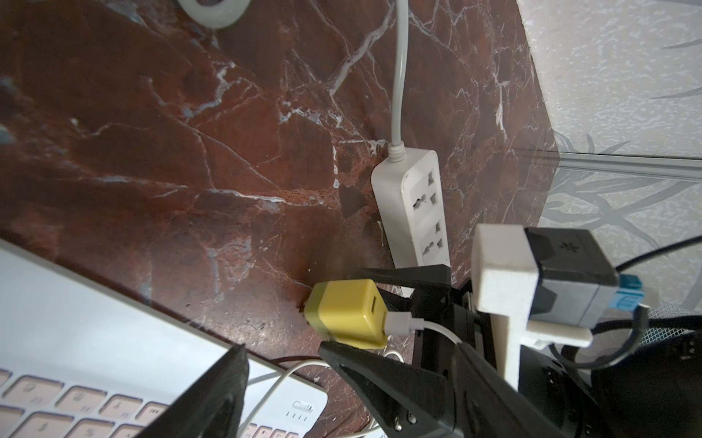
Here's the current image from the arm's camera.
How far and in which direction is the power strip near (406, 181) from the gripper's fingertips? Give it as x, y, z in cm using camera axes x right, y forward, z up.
(4.1, 8.3, 7.5)
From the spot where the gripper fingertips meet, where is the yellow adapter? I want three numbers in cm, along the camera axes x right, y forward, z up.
(-0.3, 5.7, -0.2)
